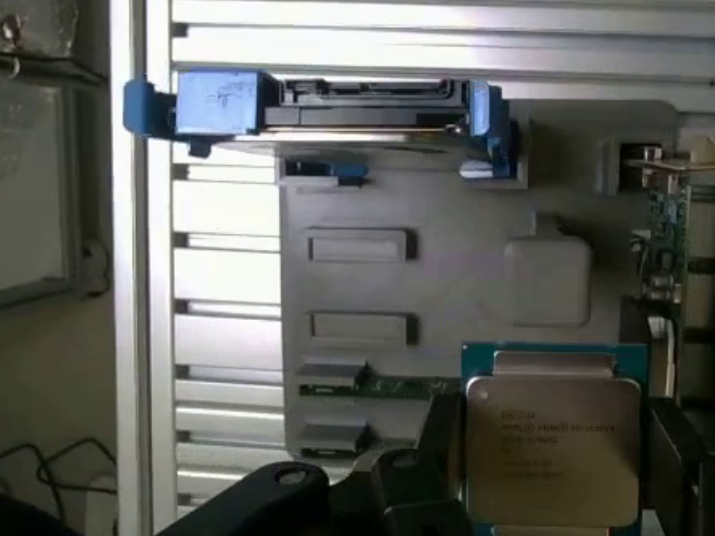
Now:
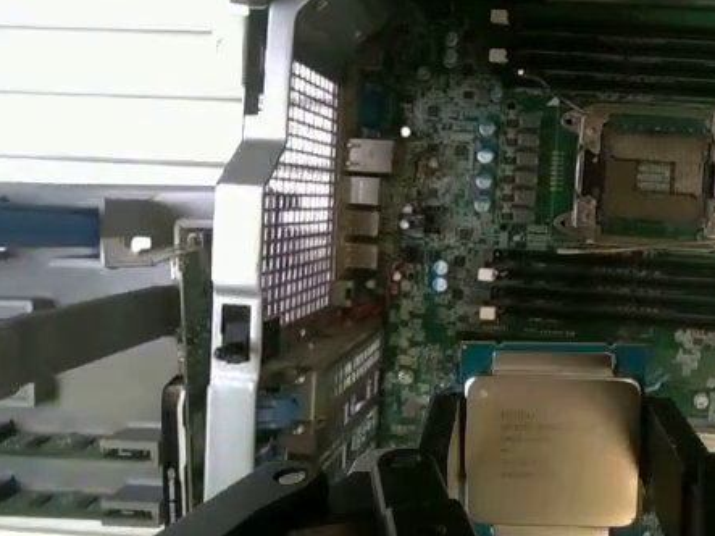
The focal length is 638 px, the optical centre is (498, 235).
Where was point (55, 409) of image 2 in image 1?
[419, 352]
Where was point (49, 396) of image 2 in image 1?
[412, 338]
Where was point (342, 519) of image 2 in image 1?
on the gripper
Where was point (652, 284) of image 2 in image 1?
out of view
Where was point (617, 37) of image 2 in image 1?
out of view
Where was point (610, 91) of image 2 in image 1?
out of view
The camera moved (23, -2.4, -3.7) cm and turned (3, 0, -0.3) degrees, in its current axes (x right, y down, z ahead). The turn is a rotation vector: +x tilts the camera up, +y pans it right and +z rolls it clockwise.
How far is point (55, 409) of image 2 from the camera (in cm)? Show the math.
Match in image 1: (419, 352)
Lens distortion: too large to triangulate
Depth by eye: about 38.9 cm
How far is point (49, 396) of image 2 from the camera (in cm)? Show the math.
Match in image 1: (412, 338)
Lens distortion: too large to triangulate
Depth by eye: about 38.9 cm
